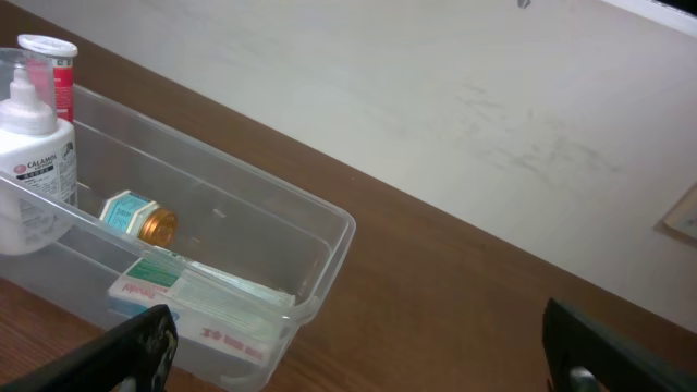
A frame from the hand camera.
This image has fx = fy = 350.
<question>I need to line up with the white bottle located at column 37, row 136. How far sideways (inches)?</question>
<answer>Taken left-right from the claw, the white bottle located at column 37, row 136 is located 8.1 in to the left.</answer>
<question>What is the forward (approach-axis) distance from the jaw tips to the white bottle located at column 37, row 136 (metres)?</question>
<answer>The gripper's remaining advance to be level with the white bottle located at column 37, row 136 is 0.154 m.</answer>
